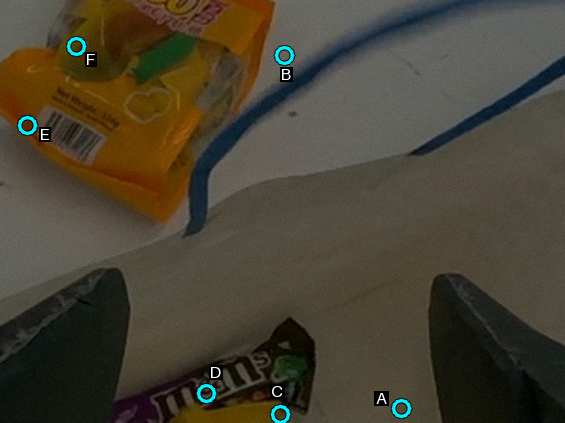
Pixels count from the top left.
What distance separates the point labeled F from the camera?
Maybe 0.454m.
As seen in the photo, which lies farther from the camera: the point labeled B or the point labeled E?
The point labeled B, it's more distant.
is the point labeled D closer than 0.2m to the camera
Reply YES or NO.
NO
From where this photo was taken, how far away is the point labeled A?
Roughly 0.461m from the viewpoint.
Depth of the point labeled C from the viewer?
0.439m or so.
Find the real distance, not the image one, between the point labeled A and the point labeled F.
It's about 0.300m.
